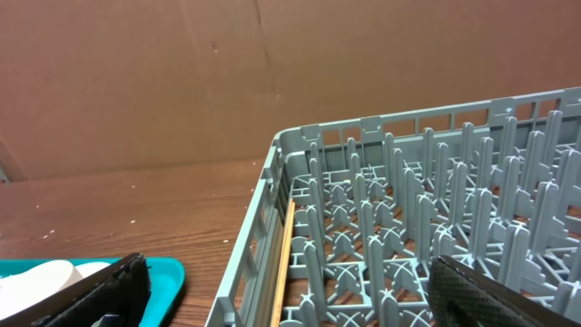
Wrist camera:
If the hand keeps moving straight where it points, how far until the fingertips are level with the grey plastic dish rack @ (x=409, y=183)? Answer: 9.4 in
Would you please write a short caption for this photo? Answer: Gripper facing a tabletop rack
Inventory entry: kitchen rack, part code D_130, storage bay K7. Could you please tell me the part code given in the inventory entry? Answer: D_130
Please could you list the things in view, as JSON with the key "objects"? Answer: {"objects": ["grey plastic dish rack", "thin wooden stick", "teal tray", "white rounded objects", "brown wooden surface", "black gripper fingers"]}
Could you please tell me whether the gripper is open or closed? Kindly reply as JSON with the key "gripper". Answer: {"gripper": "open"}
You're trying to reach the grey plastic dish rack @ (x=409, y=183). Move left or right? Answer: Right
